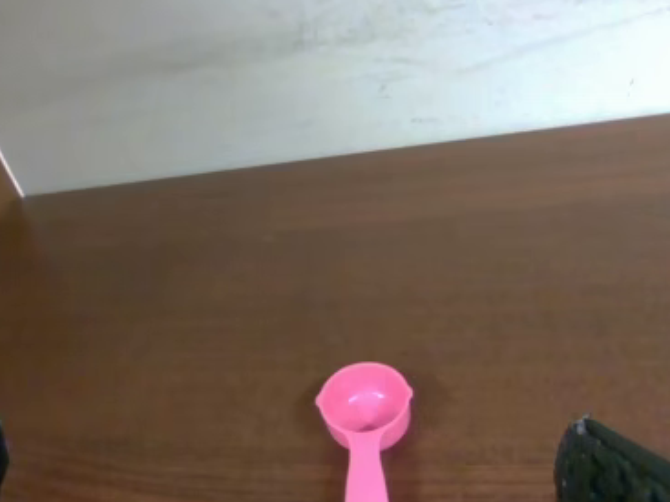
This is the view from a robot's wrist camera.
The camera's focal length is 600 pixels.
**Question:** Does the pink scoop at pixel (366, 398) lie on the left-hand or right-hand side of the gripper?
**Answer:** Right

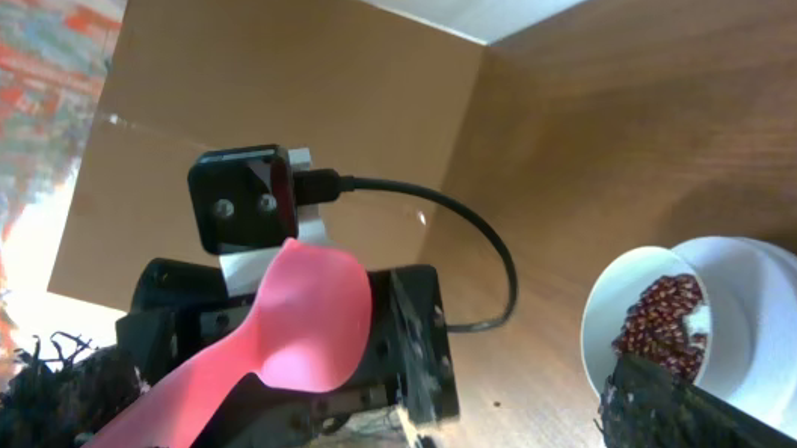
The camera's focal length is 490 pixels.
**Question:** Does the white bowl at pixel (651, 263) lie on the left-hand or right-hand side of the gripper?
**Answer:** Right

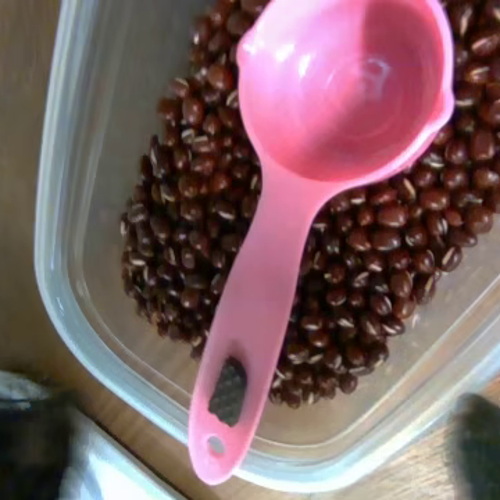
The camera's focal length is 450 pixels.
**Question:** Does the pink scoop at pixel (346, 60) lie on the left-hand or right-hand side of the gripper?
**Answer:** Right

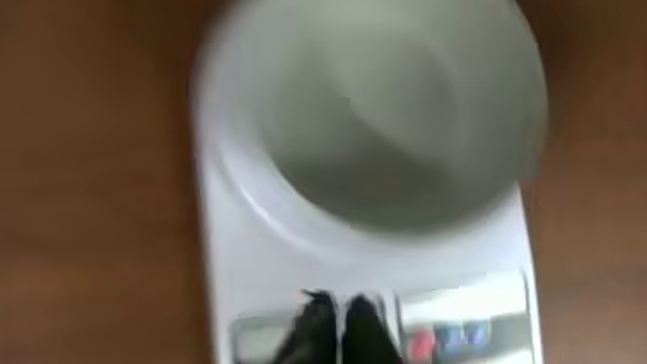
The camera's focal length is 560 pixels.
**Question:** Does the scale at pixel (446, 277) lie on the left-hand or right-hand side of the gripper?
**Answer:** Right

